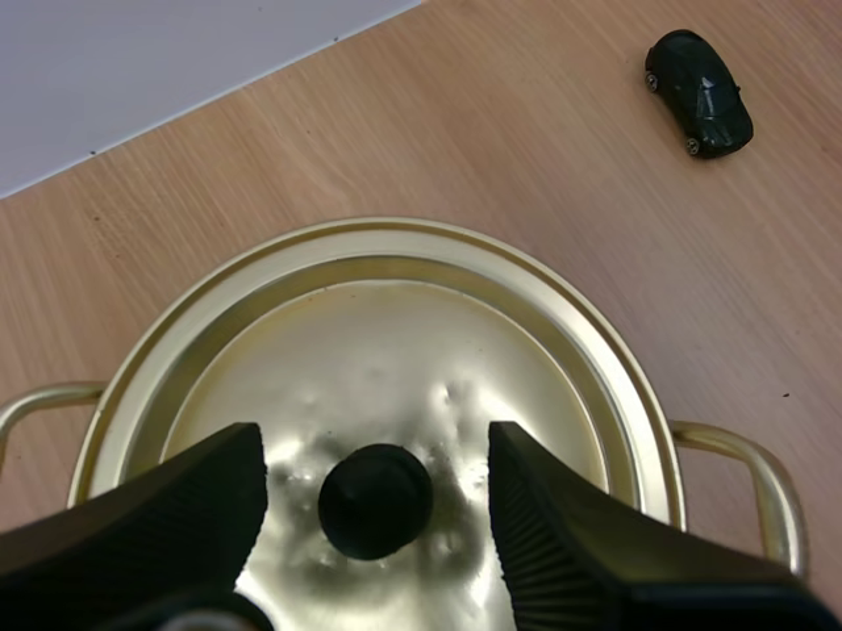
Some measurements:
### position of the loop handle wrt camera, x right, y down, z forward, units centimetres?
(8.2, 4.0, 12.8)

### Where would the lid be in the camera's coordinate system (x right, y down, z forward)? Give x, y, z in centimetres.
(-1.1, 0.4, 16.1)

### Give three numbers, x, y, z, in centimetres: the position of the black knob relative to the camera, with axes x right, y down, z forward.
(-1.2, 4.2, 11.5)

